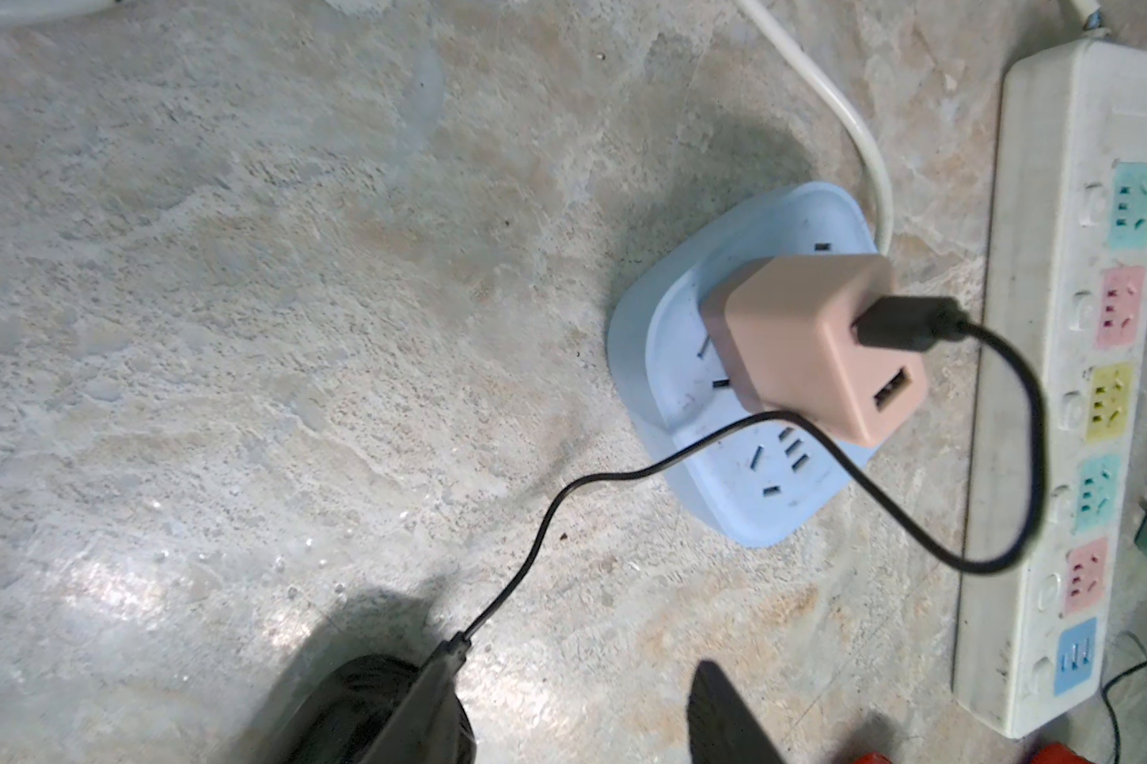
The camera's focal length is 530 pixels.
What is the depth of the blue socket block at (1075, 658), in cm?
27.3
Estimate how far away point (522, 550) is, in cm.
18.0
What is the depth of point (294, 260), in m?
0.143
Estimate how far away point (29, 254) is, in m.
0.123
